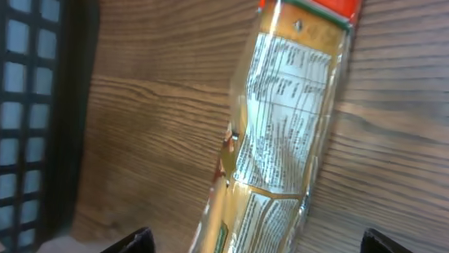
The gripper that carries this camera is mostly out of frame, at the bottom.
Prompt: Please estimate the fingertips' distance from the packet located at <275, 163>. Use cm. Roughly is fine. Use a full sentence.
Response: Measured at the fingertips, my distance to the packet located at <275, 163> is 6 centimetres.

